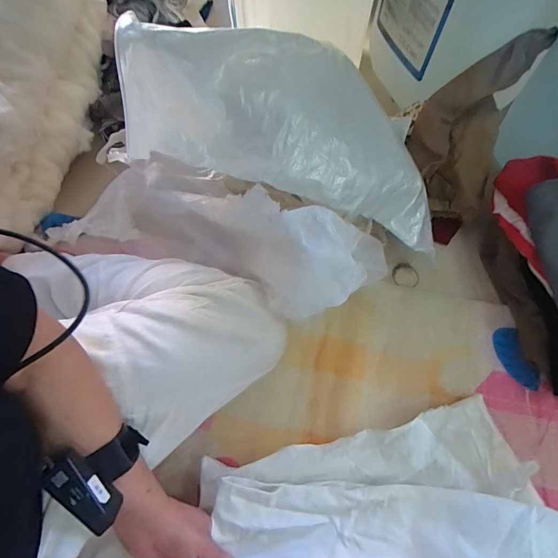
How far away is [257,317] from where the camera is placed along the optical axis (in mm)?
485

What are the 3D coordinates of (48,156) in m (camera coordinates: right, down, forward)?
(-0.403, -0.215, 0.651)

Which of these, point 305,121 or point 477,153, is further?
point 477,153

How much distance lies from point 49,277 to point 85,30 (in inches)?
18.78

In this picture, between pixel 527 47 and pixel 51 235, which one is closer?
pixel 527 47

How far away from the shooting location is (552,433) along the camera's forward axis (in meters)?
0.543

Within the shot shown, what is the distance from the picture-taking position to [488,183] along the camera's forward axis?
2.022 ft

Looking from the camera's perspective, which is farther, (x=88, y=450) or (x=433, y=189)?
(x=433, y=189)

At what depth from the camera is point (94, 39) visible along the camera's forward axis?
68.9 centimetres

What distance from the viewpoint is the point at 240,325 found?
47.5 centimetres

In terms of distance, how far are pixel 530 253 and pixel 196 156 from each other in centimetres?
49.4

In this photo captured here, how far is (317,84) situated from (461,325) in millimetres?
418

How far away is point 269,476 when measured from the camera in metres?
0.477

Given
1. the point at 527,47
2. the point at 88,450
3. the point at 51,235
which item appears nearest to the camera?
the point at 88,450

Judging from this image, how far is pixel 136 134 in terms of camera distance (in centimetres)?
46.5

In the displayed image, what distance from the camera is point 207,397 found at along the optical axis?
0.462 metres

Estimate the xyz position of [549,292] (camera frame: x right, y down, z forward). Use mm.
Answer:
(379, 18, 539)

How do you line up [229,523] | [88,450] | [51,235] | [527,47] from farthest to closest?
[51,235]
[527,47]
[229,523]
[88,450]

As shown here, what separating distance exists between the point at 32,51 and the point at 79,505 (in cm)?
64.5

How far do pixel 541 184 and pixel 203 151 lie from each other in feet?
1.578

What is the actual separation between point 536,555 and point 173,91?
63.4 cm

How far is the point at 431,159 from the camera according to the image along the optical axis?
61.0cm

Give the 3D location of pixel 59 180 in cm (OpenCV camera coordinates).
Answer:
(-39.6, -17.8, 67.7)
